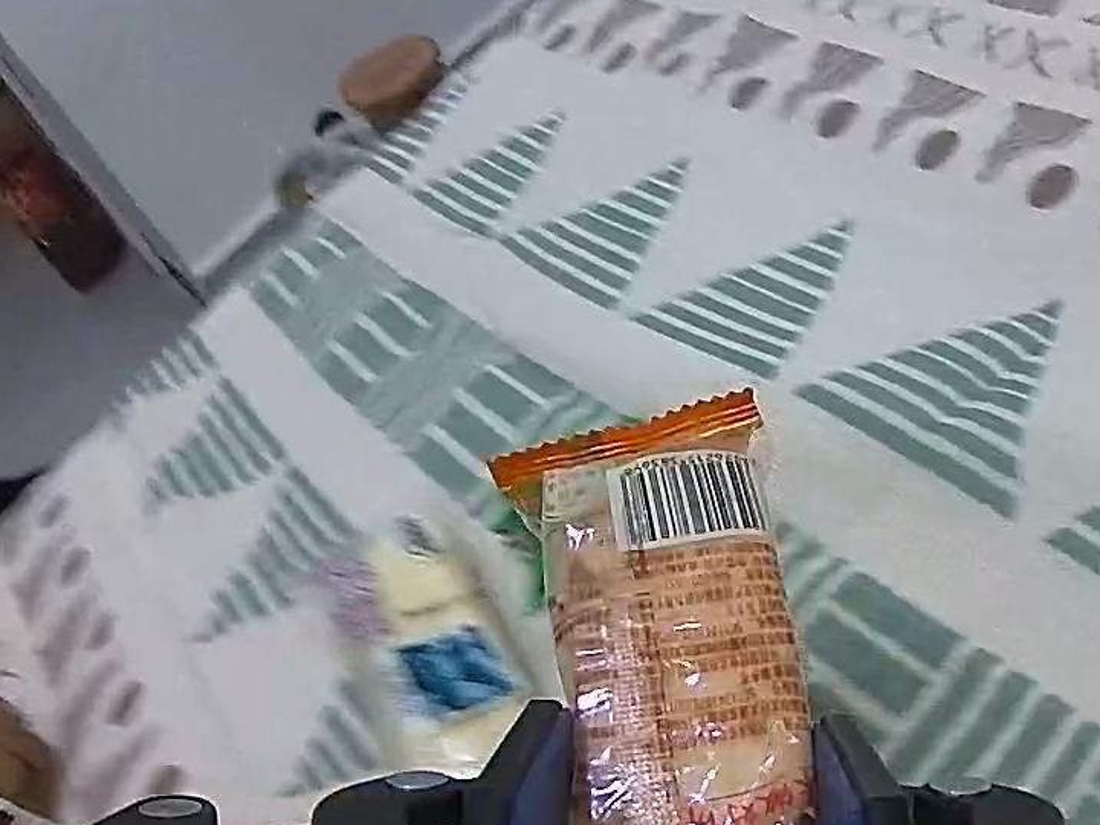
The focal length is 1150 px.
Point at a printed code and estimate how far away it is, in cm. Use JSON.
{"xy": [700, 494], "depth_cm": 16.4}
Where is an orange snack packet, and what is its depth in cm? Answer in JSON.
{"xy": [674, 633], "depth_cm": 14.8}
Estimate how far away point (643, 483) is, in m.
0.166
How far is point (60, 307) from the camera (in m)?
1.699
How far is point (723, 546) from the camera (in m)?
0.157
